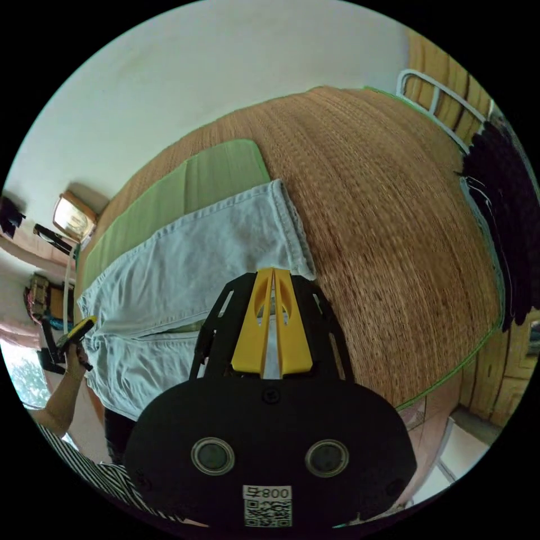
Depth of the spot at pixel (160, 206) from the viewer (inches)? 15.6
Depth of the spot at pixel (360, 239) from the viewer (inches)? 9.5
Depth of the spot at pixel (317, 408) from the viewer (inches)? 1.6
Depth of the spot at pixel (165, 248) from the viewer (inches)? 13.5
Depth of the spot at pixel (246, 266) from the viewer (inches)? 10.9
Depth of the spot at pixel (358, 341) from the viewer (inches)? 8.2
